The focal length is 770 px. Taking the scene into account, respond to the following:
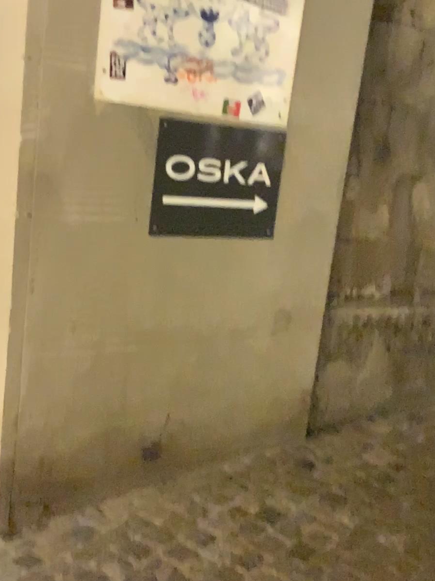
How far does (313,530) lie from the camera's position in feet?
8.58

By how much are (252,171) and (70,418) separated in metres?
1.10

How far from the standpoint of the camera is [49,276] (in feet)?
8.01

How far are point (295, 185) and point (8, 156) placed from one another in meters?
1.11

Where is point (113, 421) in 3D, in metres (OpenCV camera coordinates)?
(-0.37, 0.47, 2.73)

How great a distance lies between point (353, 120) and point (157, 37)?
1.03 m

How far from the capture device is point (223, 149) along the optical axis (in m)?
2.74

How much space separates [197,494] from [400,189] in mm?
1626

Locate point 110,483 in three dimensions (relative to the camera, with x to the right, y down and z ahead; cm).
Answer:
(-39, 70, 278)

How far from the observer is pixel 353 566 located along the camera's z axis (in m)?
2.42

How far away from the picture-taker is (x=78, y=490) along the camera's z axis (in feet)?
8.88

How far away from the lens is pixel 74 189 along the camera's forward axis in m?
2.43

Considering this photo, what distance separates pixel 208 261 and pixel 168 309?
229 millimetres

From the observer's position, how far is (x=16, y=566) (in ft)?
7.60

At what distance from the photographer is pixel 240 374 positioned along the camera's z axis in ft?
9.91

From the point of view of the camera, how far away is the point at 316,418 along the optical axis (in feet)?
11.2

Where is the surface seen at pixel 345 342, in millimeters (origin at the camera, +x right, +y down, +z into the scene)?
(574, 229, 3452)

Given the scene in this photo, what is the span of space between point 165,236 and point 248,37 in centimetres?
75
